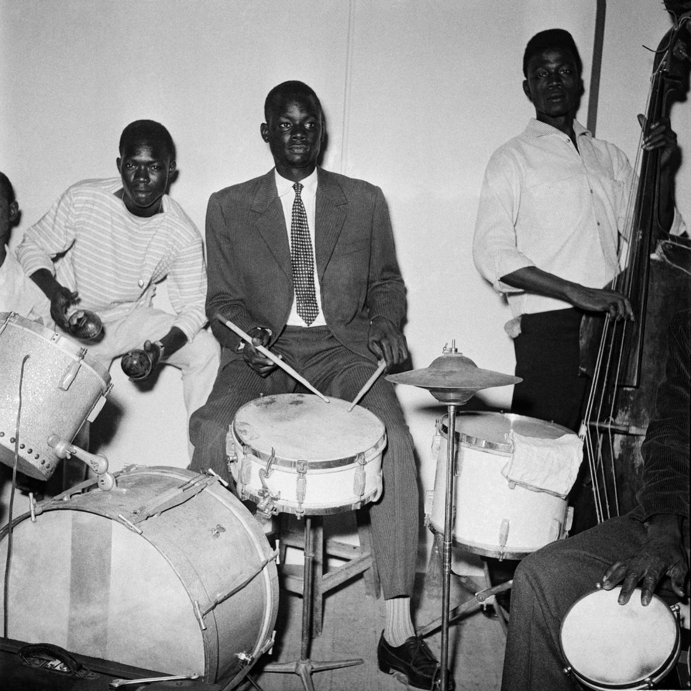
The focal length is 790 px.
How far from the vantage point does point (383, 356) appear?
3.19 m

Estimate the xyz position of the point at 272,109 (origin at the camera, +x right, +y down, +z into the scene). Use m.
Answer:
(-0.32, -1.06, 3.51)

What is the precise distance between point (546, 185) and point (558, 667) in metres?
2.14

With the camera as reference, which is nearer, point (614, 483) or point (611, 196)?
point (614, 483)

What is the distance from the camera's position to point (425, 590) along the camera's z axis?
3.84 m

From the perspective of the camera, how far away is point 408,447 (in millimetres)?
3021

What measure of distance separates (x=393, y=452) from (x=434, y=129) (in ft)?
5.71

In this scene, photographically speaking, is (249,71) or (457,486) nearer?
(457,486)

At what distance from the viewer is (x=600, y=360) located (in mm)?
3158

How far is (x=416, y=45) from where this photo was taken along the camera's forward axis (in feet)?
12.6

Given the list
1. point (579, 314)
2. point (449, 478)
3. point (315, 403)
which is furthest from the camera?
point (579, 314)

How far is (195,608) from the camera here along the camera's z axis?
7.54ft

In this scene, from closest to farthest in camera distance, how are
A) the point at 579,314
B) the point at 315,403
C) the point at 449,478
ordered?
the point at 449,478
the point at 315,403
the point at 579,314

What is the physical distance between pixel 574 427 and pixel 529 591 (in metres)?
1.28

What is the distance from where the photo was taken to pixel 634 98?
387 cm

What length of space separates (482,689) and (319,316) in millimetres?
1646

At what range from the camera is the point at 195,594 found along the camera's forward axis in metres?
2.31

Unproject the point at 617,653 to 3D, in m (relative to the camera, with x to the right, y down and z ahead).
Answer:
(0.74, 0.84, 2.13)

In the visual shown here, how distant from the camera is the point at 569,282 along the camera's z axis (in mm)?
3324

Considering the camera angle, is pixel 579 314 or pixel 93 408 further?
pixel 579 314

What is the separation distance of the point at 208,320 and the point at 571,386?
5.52ft

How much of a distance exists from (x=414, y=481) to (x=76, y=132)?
7.87ft

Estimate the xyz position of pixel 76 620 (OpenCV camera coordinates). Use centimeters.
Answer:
(-83, 85, 242)
